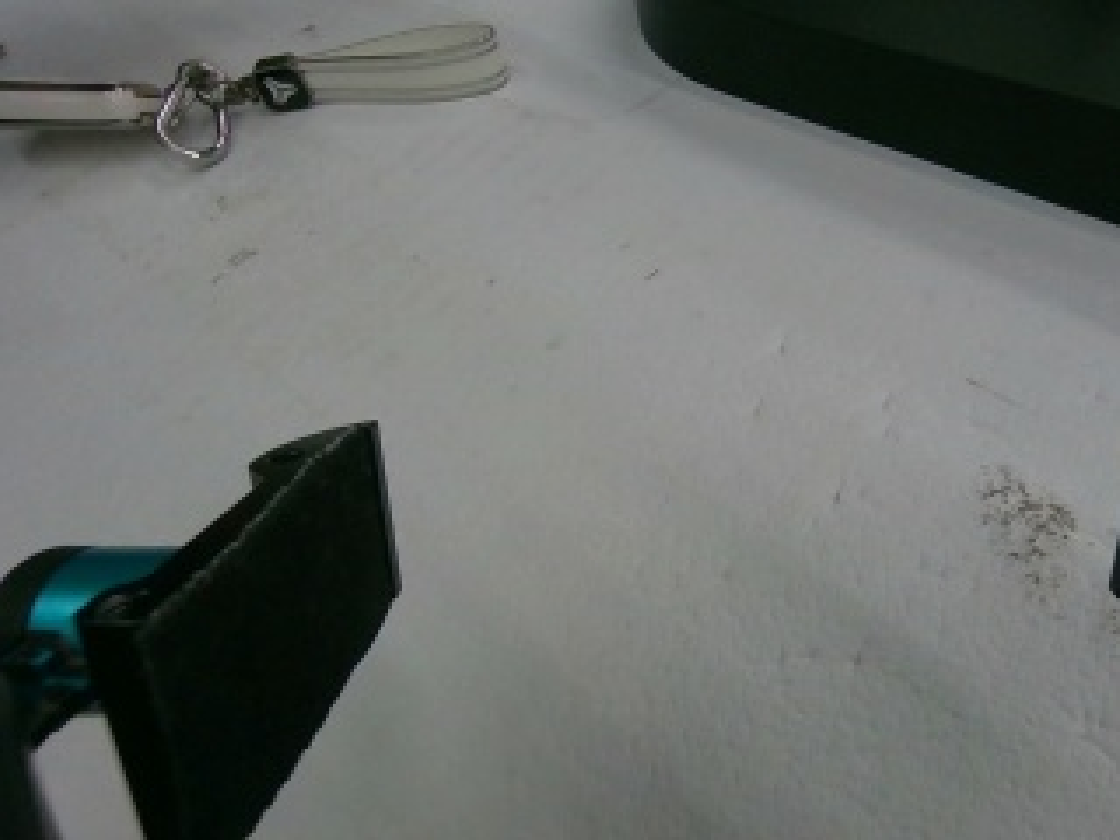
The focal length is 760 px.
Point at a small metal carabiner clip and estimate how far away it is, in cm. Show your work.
Pixel: (201, 85)
Endpoints: (185, 157), (215, 67)
Span in pixels = √((215 - 185)² + (157 - 67)²) = 95 px
Real span ≈ 3.5 cm
Depth = focal length · real span / span in pixels = 760 · 3.5 / 95 = 28.0 cm
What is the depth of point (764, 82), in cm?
23.7
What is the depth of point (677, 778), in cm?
12.8
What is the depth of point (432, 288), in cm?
20.9
